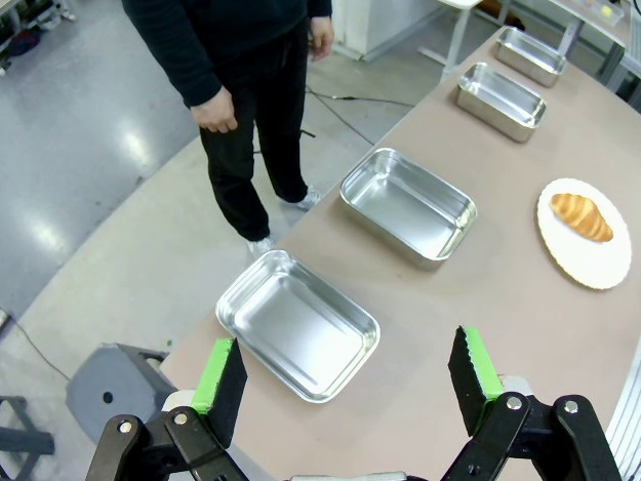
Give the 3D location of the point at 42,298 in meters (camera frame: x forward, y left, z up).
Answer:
(1.431, 1.343, -0.279)

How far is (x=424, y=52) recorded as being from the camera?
2096 millimetres

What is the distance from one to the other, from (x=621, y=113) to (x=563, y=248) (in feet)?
1.872

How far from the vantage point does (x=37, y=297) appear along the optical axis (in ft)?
4.703

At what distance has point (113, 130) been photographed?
190.5cm

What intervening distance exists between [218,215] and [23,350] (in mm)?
1190

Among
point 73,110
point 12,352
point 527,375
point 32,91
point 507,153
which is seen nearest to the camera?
point 527,375

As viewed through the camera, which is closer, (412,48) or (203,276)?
(203,276)

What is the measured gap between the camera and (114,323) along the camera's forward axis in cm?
139.8

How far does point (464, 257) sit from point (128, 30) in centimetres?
318.6

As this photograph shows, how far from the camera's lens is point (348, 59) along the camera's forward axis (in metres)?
2.130

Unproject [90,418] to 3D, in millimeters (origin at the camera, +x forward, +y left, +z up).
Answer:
(804, 633, -490)

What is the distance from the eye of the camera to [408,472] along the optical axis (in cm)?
39.9

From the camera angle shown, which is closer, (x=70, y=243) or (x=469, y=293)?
(x=469, y=293)

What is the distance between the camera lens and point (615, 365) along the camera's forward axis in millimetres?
444

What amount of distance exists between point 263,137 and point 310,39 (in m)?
0.414

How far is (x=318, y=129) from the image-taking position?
1.851 meters

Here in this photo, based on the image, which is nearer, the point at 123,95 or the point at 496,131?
the point at 496,131

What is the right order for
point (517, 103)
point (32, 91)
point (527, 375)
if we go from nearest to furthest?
point (527, 375), point (517, 103), point (32, 91)

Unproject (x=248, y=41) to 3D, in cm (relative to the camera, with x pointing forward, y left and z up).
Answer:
(66.5, 14.3, 39.9)

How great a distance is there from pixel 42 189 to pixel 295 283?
202.7 cm

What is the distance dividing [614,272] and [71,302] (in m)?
1.918

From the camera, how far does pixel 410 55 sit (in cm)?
216.6
